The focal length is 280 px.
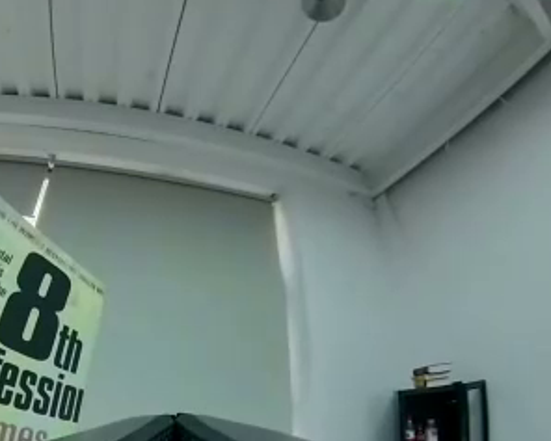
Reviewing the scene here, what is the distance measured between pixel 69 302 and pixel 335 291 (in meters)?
1.96

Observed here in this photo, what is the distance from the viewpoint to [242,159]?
2177mm

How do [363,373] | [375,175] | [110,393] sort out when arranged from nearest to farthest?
[110,393], [363,373], [375,175]

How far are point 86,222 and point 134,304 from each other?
0.63 m

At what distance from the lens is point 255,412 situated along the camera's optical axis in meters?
1.43

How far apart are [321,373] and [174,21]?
221.9cm

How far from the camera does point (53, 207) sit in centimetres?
142.4

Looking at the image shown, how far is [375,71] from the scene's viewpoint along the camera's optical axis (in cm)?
193.9

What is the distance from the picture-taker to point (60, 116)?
1.50 m

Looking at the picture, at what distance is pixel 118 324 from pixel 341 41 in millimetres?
2141

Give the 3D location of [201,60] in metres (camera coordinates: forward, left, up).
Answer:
(1.670, 0.396, 1.016)

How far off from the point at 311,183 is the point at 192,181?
1.00m

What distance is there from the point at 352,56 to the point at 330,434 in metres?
2.31

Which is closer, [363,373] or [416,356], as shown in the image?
[363,373]

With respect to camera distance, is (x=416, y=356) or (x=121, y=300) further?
(x=416, y=356)

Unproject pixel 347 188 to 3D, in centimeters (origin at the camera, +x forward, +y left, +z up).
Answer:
(265.4, -63.9, 28.4)

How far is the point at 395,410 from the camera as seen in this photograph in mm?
1789

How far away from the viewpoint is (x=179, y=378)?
4.291ft

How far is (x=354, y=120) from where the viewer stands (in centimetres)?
228.8

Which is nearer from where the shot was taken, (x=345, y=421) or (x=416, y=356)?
(x=345, y=421)

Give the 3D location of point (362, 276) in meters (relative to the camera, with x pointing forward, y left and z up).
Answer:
(2.241, -0.681, -0.412)

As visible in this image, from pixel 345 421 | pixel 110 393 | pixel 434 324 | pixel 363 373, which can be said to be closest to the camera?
pixel 110 393

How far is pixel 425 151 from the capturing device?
2.37 meters
